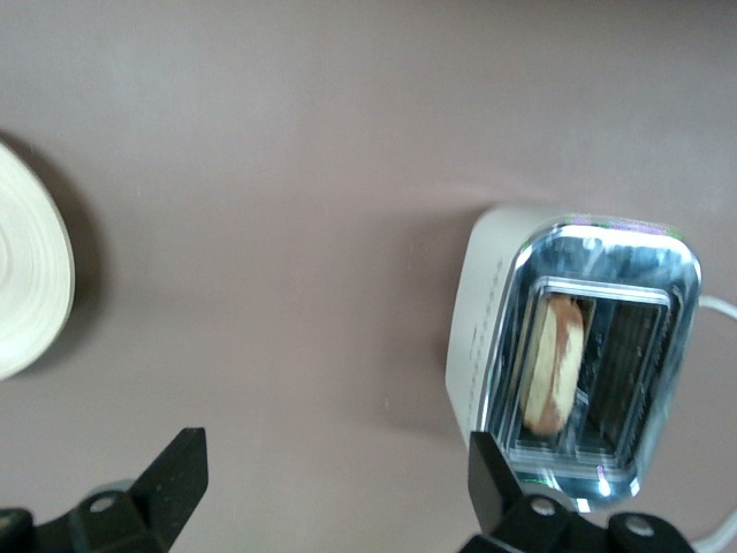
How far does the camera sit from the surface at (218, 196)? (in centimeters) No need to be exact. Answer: 50
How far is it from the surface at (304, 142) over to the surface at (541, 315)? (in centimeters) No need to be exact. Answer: 31
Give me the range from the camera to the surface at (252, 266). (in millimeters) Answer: 518
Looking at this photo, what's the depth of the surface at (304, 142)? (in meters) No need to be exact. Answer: 0.49
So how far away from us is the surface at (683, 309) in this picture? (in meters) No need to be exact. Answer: 0.34
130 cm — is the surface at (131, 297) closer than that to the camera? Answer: yes
